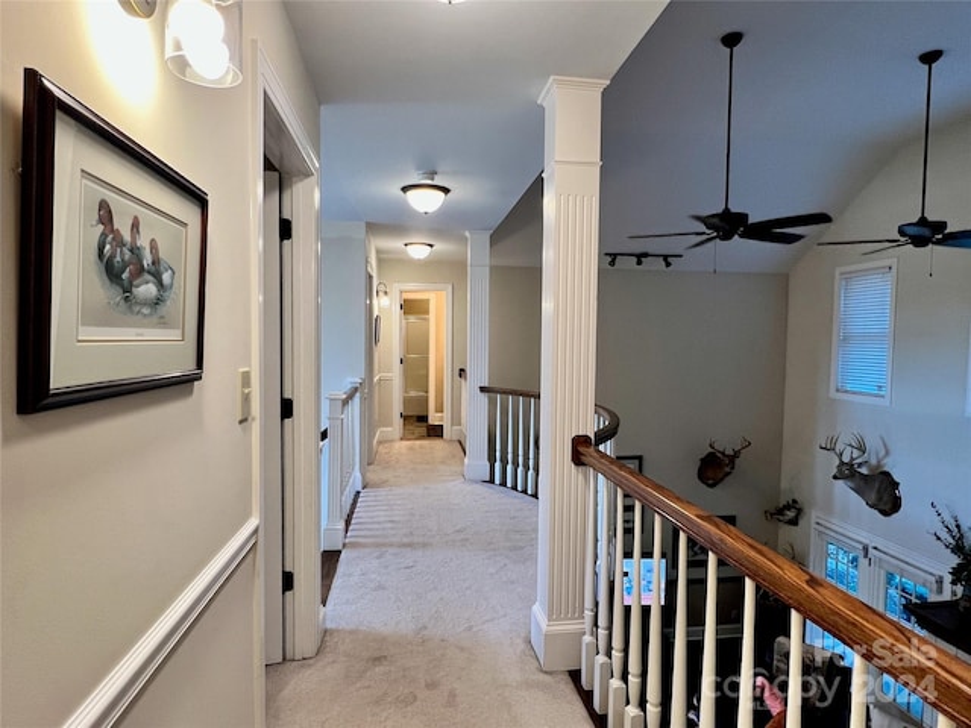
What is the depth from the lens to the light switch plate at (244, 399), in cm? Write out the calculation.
Edges: (245, 368), (244, 423)
Real span parallel to the image plane: about 13.8 cm
Span in pixels = sqrt((245 - 244)^2 + (423 - 368)^2) = 55 px
Focal length: about 520 px
Depth = focal length * real span / span in pixels = 520 * 13.8 / 55 = 130.5 cm
